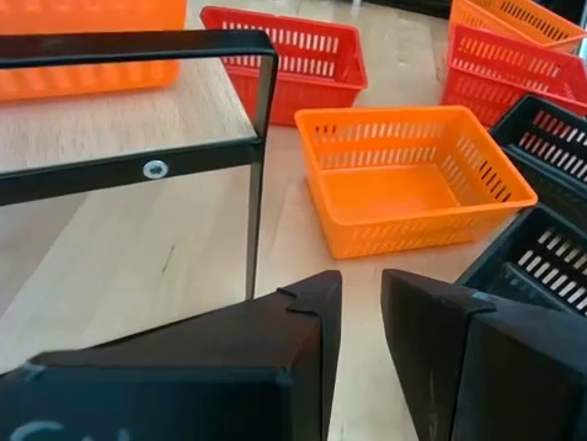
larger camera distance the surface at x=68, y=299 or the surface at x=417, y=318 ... surface at x=68, y=299
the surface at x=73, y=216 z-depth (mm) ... 295
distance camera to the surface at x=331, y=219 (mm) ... 257
